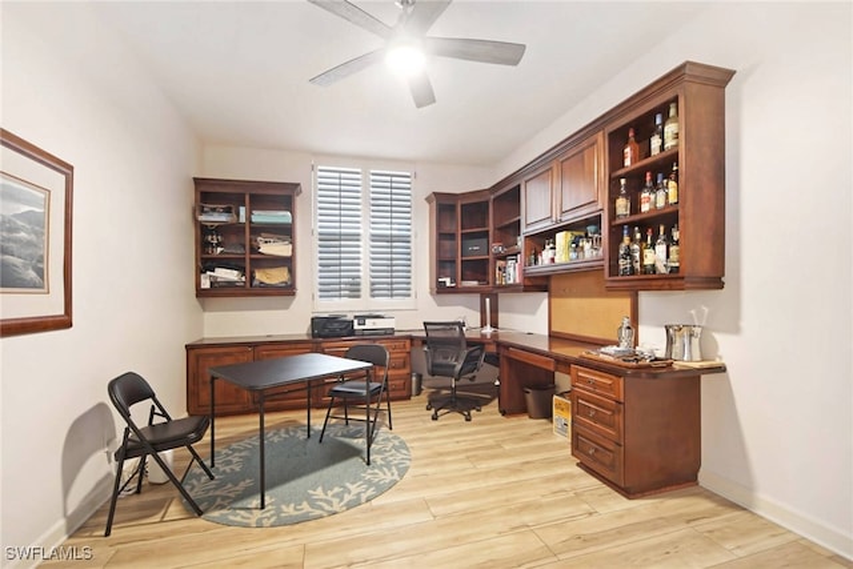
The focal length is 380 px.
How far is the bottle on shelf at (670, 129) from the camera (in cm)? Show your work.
Edge pixels: (671, 102), (671, 148)
Real size ≈ 28.7 cm
Apparent size = 148 − 102 = 46 px
Depth = focal length × real size / apparent size = 380 × 28.7 / 46 = 237.1 cm
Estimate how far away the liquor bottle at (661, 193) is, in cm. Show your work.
Edge pixels: (660, 172), (660, 208)
Real size ≈ 23.9 cm
Apparent size = 208 − 172 = 36 px
Depth = focal length × real size / apparent size = 380 × 23.9 / 36 = 252.3 cm
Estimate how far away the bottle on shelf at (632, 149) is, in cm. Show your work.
Edge pixels: (631, 127), (631, 166)
Real size ≈ 28.1 cm
Apparent size = 166 − 127 = 39 px
Depth = focal length × real size / apparent size = 380 × 28.1 / 39 = 273.8 cm
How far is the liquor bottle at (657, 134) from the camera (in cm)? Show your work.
Edge pixels: (657, 113), (655, 155)
Real size ≈ 28.1 cm
Apparent size = √((657 − 655)² + (155 − 113)²) = 42 px
Depth = focal length × real size / apparent size = 380 × 28.1 / 42 = 254.2 cm
